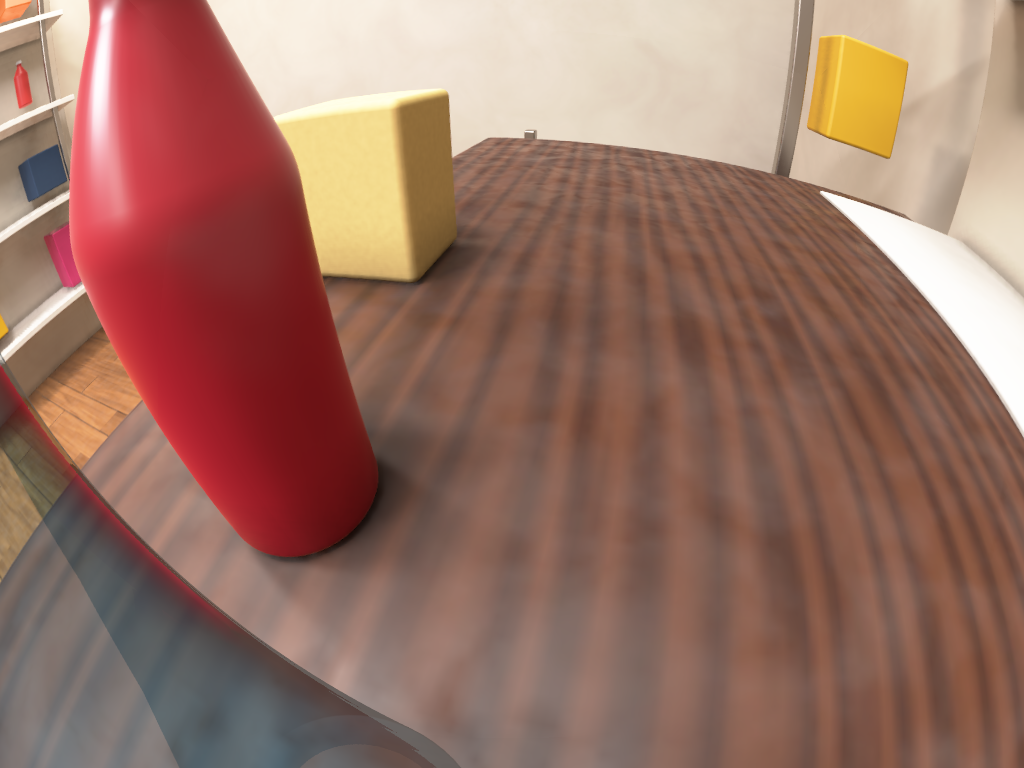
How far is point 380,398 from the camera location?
0.202m

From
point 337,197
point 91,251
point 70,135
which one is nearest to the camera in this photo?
point 91,251

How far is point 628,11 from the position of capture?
1.484 m

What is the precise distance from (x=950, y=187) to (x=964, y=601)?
1.044 meters

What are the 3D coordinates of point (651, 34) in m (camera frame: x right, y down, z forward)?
(0.626, -1.568, 1.530)

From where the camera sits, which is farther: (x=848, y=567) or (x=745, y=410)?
(x=745, y=410)

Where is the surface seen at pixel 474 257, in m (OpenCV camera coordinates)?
(-0.027, -0.091, 0.315)

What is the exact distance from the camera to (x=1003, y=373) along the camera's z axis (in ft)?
0.680

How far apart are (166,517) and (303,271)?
5.32 inches

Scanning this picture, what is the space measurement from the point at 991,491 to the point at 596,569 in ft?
0.762

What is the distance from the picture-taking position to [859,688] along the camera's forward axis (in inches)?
3.63

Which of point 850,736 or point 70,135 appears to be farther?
point 70,135

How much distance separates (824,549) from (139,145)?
0.761 feet

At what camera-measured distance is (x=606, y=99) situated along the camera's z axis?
1.795 metres

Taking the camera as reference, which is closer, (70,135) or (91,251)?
(91,251)

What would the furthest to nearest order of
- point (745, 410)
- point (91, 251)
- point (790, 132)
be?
point (790, 132) > point (745, 410) > point (91, 251)

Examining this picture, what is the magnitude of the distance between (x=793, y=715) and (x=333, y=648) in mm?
144

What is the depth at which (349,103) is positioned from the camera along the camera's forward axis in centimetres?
21.5

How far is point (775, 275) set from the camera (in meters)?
0.306

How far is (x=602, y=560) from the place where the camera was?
14.1cm

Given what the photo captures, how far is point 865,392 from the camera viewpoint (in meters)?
0.202

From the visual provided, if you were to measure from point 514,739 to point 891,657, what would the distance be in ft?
0.434

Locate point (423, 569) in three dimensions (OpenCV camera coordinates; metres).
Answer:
(-0.029, 0.061, 0.139)
